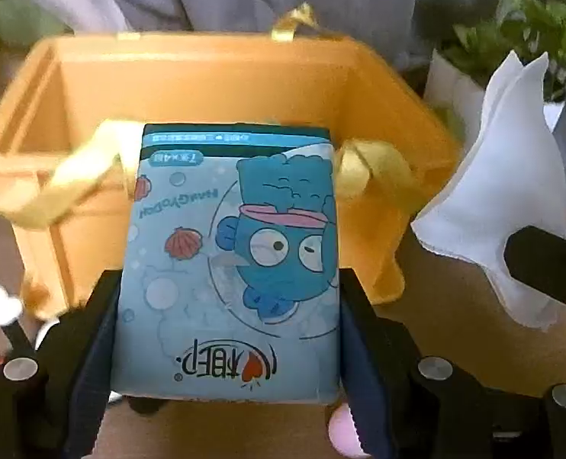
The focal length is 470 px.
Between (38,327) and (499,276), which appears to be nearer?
(499,276)

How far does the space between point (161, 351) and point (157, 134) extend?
55mm

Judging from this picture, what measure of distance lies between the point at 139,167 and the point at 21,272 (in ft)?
0.89

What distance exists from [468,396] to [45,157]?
8.36 inches

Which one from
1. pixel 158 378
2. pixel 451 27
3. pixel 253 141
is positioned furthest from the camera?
pixel 451 27

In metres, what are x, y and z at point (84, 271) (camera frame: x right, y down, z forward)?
(-0.125, 0.029, 0.281)

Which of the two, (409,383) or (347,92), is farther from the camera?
(347,92)

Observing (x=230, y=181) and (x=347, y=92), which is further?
(x=347, y=92)

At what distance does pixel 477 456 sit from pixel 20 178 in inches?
8.88

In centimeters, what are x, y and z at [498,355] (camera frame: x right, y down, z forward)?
(16.9, 10.2, 33.2)

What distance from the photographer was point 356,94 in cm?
37.9

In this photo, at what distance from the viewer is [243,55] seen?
0.36 metres

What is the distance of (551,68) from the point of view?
0.35 meters

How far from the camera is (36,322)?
29.0cm

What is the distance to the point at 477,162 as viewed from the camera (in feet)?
0.42

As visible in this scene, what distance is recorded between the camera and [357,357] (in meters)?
0.10

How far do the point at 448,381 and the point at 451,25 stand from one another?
0.50m

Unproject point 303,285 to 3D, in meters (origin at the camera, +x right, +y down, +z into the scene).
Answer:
(0.005, 0.013, 0.105)

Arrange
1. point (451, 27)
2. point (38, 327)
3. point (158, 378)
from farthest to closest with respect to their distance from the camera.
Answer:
point (451, 27) > point (38, 327) > point (158, 378)

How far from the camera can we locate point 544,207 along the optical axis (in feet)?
0.45

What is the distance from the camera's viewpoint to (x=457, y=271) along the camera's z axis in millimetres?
395

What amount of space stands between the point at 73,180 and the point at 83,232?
0.180 feet

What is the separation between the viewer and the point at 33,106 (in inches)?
10.52
